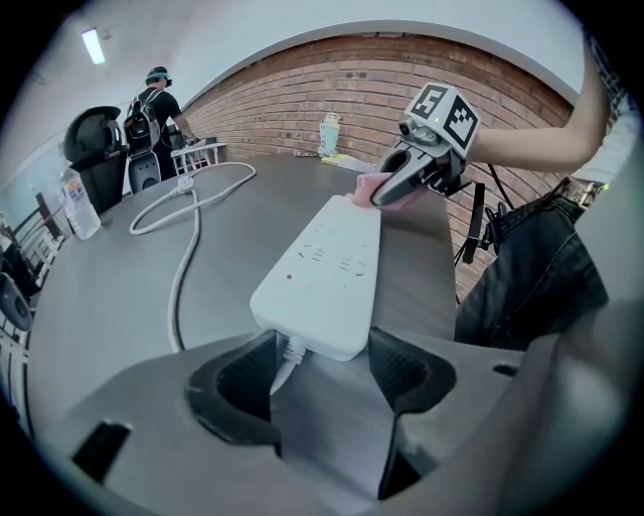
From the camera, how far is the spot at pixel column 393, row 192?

7.6 inches

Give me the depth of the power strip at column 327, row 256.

5.5 inches

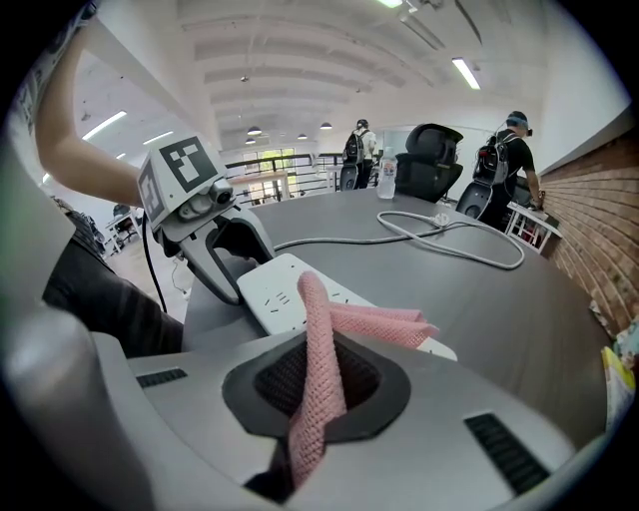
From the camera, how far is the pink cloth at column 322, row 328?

3.5 inches

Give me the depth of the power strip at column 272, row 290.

6.0 inches

